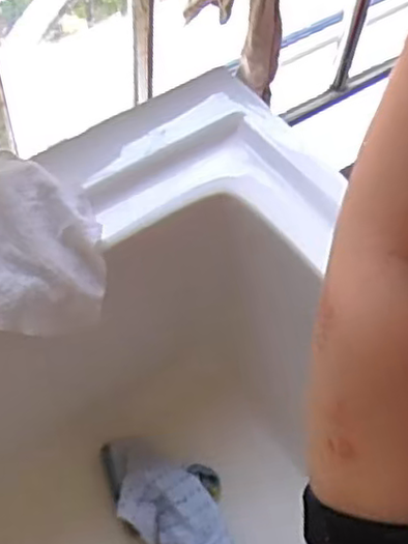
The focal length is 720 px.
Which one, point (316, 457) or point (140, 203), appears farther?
point (140, 203)

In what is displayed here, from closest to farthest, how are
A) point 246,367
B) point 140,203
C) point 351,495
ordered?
point 351,495
point 140,203
point 246,367

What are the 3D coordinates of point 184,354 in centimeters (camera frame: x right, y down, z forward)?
(-1.6, 6.2, 56.9)

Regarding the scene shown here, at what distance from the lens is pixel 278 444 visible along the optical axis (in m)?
0.584

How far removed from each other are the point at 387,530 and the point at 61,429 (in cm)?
33.4

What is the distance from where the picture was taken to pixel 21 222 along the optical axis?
0.444 m

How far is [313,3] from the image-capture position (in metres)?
0.876

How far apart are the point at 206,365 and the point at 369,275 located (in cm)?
32.0

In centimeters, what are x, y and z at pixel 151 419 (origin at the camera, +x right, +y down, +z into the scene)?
(-4.2, 11.3, 57.7)

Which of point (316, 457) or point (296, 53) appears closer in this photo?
point (316, 457)

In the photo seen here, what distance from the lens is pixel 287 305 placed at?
0.532 m

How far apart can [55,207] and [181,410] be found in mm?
211

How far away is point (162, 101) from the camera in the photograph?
0.523m

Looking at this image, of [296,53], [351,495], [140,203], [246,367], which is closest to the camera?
[351,495]

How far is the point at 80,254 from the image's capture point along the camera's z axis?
0.450m

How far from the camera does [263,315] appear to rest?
55.3 centimetres

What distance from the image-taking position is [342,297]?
0.275 m

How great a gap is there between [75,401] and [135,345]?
0.063m

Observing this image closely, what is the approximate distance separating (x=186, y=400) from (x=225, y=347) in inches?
2.04

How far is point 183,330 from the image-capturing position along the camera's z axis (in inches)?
22.09

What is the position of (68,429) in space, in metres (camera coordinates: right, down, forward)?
(-0.105, 0.119, 0.564)

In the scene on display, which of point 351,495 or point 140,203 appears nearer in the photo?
point 351,495

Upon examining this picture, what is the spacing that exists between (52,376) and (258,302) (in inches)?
6.51
